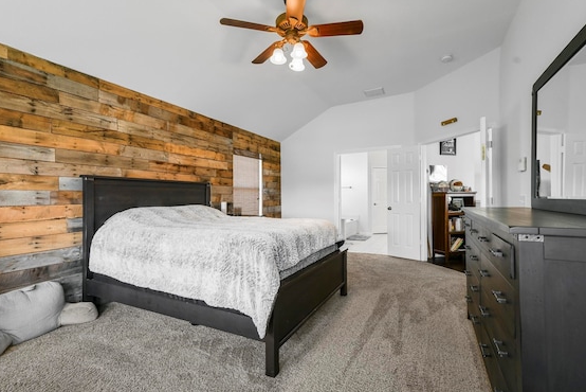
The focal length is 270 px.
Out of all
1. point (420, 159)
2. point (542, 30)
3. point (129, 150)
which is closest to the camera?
point (542, 30)

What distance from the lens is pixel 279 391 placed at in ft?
5.02

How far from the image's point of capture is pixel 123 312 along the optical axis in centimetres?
262

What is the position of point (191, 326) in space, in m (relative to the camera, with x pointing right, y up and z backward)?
(-0.87, -1.12, -2.32)

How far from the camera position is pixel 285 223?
8.75 ft

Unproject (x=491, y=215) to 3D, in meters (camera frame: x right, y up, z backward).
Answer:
(1.12, -0.11, -1.48)

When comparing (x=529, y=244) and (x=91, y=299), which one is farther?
(x=91, y=299)

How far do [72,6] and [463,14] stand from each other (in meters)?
3.62

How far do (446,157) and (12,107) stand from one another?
6489 millimetres

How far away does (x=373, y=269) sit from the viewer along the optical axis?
3.98 meters

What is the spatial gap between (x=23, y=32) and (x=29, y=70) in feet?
1.03

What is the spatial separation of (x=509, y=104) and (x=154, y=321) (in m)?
4.34

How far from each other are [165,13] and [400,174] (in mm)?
4111

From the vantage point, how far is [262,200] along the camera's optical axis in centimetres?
555

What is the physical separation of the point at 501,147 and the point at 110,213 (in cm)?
454

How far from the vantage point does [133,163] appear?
10.6 ft

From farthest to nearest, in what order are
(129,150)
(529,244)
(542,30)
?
(129,150) > (542,30) > (529,244)

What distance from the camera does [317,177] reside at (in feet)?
19.1

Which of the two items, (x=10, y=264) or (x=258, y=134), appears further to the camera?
(x=258, y=134)

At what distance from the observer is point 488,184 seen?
2.94 m

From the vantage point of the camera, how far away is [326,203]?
572 centimetres

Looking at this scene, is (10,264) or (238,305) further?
(10,264)

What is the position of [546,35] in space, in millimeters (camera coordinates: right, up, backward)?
(2065, 1304, -2141)
